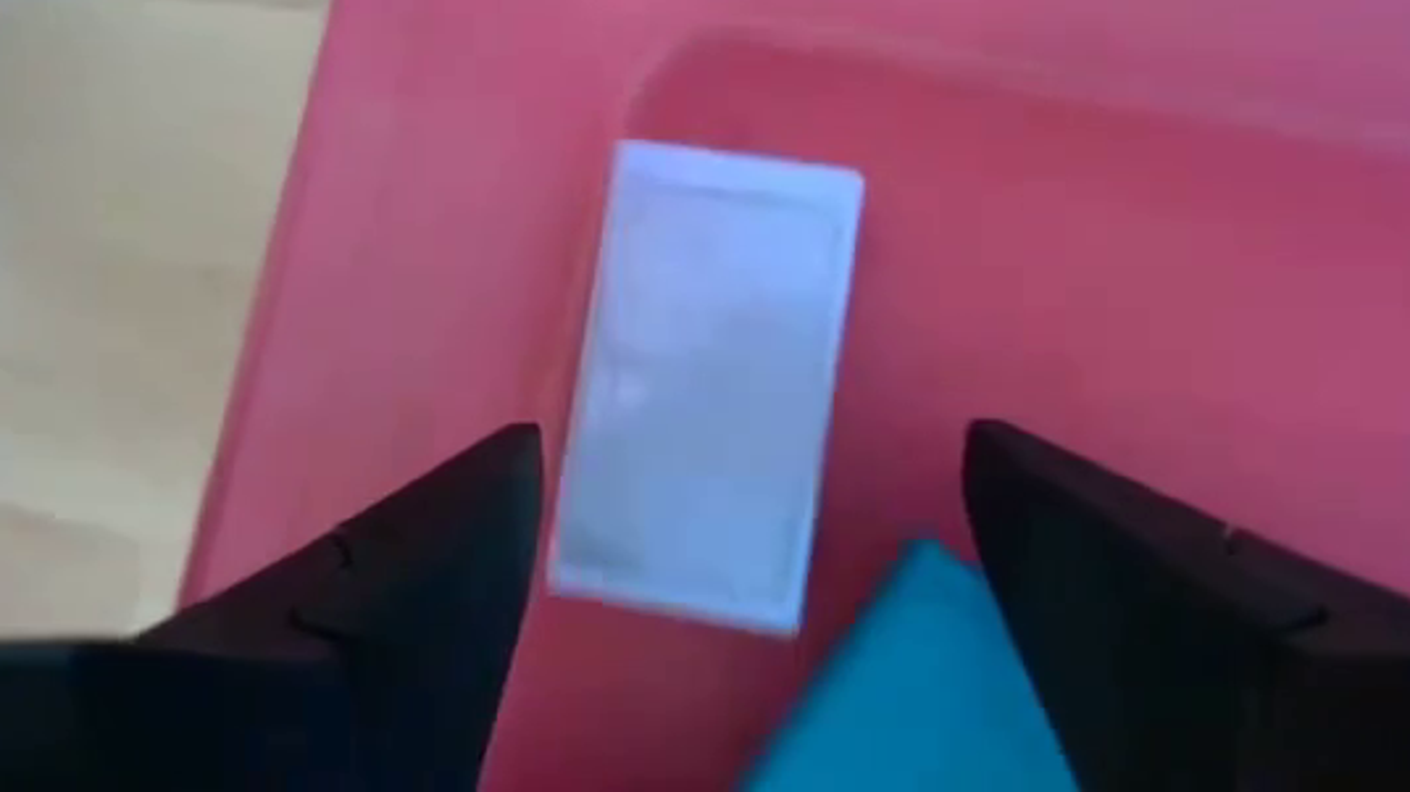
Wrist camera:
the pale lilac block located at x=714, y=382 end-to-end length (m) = 0.063
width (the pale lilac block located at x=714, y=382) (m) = 0.035
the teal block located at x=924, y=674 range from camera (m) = 0.109
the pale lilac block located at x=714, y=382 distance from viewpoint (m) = 0.116
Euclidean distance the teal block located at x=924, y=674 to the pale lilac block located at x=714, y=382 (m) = 0.046
